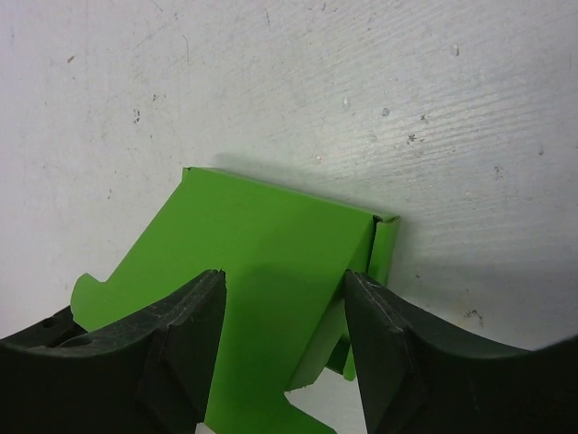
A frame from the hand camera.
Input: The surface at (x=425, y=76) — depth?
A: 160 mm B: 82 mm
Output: A: 160 mm
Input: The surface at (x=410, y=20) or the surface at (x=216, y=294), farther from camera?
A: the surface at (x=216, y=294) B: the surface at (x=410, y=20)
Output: B: the surface at (x=410, y=20)
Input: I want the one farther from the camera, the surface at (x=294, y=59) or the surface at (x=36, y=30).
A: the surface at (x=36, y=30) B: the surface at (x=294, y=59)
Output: A: the surface at (x=36, y=30)
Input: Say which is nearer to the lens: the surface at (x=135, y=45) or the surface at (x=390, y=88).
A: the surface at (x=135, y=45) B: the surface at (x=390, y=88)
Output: B: the surface at (x=390, y=88)
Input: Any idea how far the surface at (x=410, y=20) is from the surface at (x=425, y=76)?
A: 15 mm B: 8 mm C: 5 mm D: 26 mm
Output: D: 26 mm
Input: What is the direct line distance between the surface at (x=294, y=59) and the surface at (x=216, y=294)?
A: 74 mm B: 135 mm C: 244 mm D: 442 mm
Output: B: 135 mm
